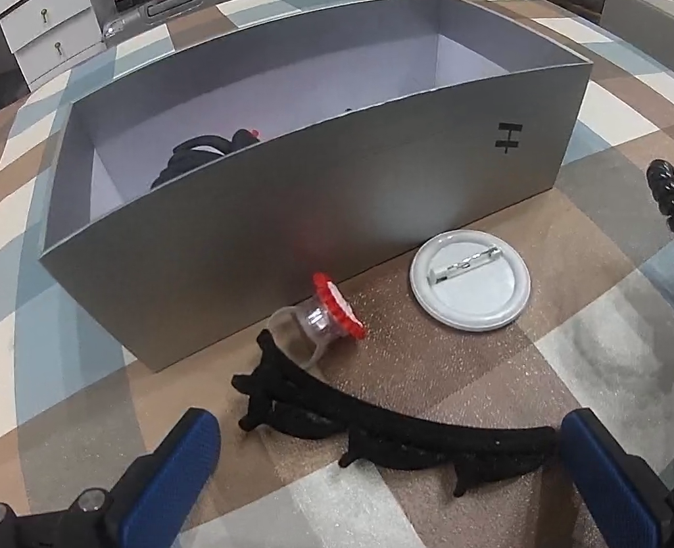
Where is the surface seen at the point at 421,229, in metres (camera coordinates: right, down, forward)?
(0.029, -0.016, 0.140)

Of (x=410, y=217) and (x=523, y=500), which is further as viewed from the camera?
(x=410, y=217)

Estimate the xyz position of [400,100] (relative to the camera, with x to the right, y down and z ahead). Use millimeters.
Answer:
(15, -44, 95)

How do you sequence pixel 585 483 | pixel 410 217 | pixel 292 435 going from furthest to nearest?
pixel 410 217, pixel 292 435, pixel 585 483

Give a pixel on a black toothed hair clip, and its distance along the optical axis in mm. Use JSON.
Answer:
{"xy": [389, 430], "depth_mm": 98}

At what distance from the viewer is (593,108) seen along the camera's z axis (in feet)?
0.669

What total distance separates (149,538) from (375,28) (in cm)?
21.0

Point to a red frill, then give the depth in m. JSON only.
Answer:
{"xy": [327, 315], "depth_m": 0.115}

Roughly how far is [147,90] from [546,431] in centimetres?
19.0

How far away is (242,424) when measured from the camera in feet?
0.344

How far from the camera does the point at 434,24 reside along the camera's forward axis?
0.179m

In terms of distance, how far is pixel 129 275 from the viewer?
95 millimetres

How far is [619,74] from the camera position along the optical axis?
23.9 centimetres

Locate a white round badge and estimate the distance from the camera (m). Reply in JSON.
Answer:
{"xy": [471, 285], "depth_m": 0.132}

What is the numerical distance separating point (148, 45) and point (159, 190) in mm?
388

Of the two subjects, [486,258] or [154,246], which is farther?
[486,258]

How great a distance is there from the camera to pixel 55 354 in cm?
13.7

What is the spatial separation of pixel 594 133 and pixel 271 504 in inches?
9.29

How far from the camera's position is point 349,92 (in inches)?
7.61

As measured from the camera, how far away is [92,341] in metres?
0.139
